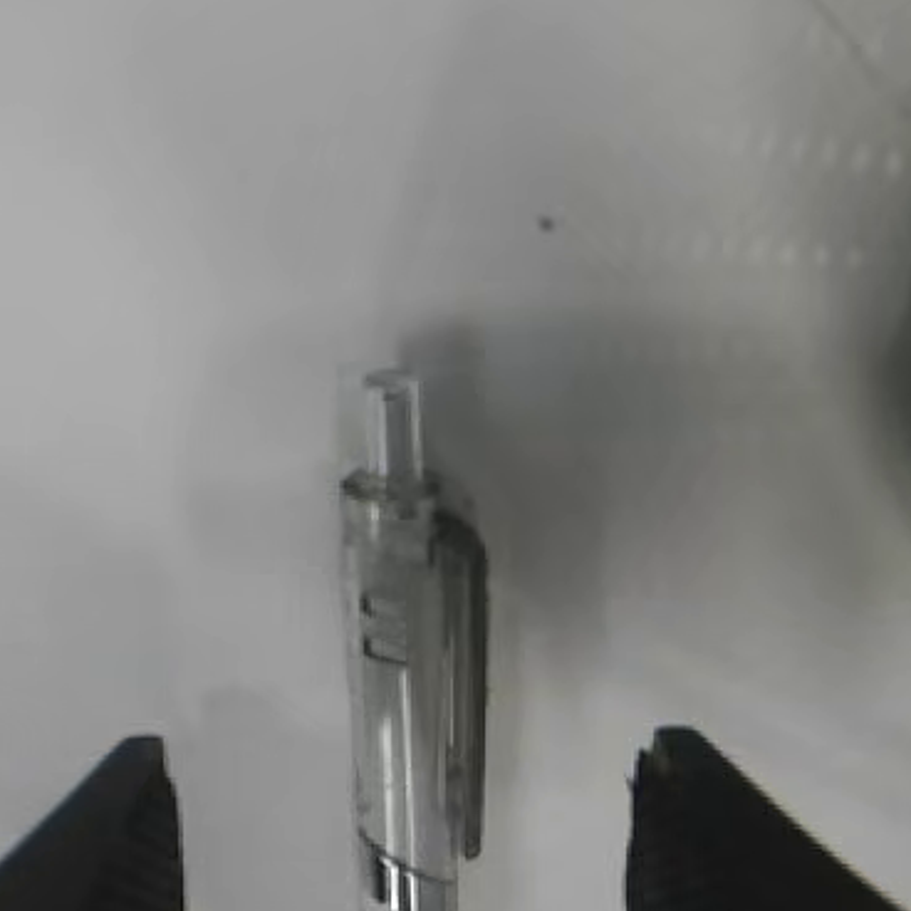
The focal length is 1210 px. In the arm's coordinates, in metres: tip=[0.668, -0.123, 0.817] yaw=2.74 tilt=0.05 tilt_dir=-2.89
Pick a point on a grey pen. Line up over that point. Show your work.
Grey pen: pixel (412, 781)
Spot straight below the gripper: (393, 705)
Offset right in the picture ≈ 0.003 m
Offset up in the picture ≈ -0.010 m
Picture right, in the arm's axes = (cos(yaw), sin(yaw)) = (cos(2.74), sin(2.74)) = (-0.920, 0.391)
Picture up, in the arm's axes = (-sin(yaw), cos(yaw)) = (-0.391, -0.920)
Move = offset right × picture right + offset up × picture up = 0.003 × (-0.920, 0.391) + (-0.010) × (-0.391, -0.920) = (0.001, 0.010) m
Goal = tip + move = (0.668, -0.123) + (0.001, 0.010) = (0.669, -0.113) m
Length of the move = √(0.001² + 0.010²) = 0.010 m
Already lined up (within 0.02 m)? 0.010 < 0.02, so yes
